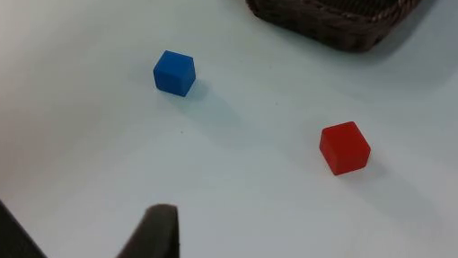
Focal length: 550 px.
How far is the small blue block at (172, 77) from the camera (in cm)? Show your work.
Real size ≈ 3.8 cm
Edge pixels: (169, 92), (179, 53)
Size in the image = √((179 - 169)² + (92 - 53)²) = 40 px
Depth = focal length × real size / size in the image = 550 × 3.8 / 40 = 52.2 cm
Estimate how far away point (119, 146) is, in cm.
48.2
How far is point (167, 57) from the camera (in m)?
0.510
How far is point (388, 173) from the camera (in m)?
0.453
